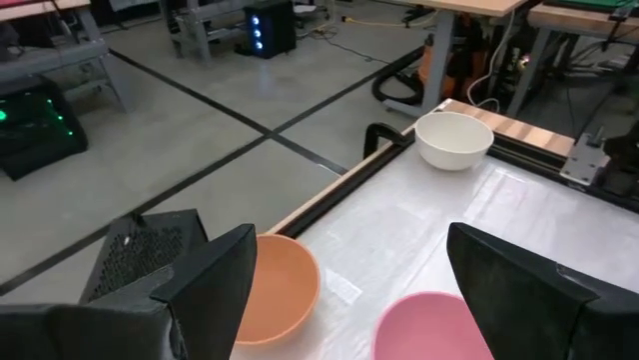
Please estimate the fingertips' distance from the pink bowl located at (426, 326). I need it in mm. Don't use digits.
three hundred twenty-five millimetres
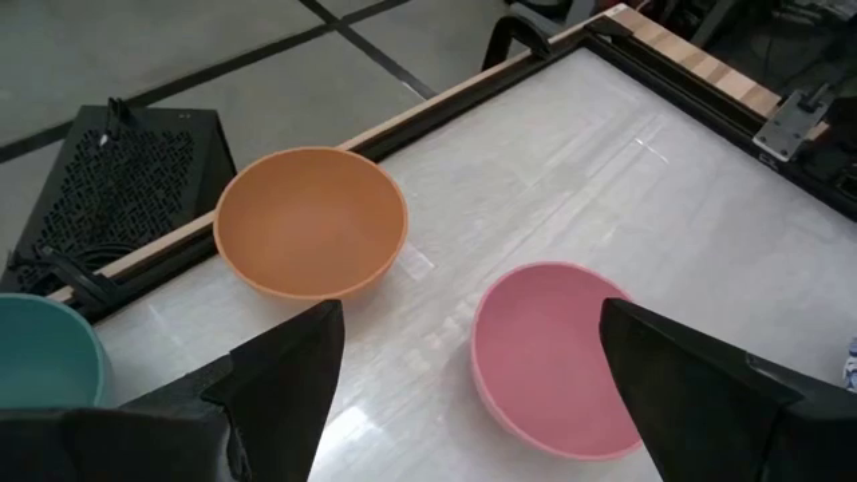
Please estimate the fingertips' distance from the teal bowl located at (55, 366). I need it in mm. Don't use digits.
three hundred fifty millimetres
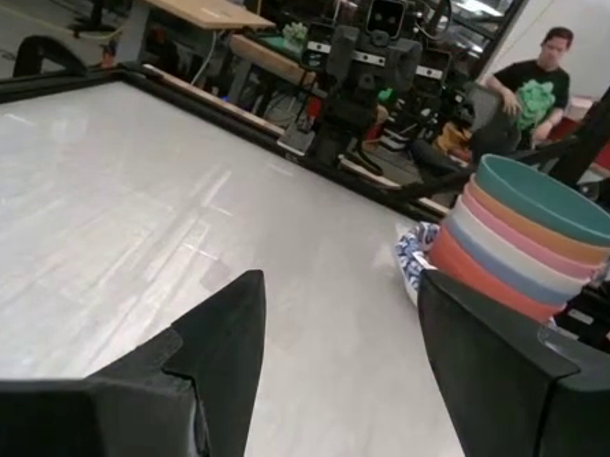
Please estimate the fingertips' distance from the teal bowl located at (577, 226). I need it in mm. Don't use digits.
three hundred eighty-nine millimetres
